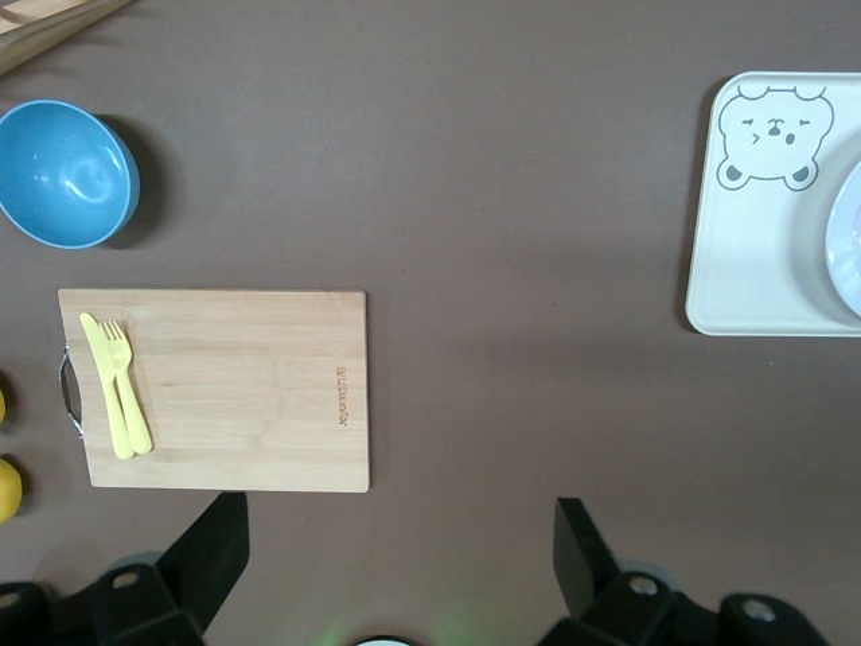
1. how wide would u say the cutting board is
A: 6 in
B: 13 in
B
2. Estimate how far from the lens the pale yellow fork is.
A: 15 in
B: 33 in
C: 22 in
C
